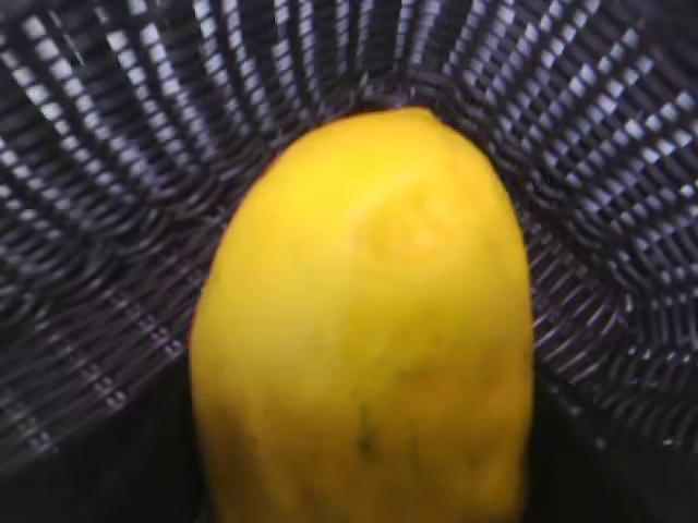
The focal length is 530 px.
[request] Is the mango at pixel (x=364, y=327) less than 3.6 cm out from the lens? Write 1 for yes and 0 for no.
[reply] 0
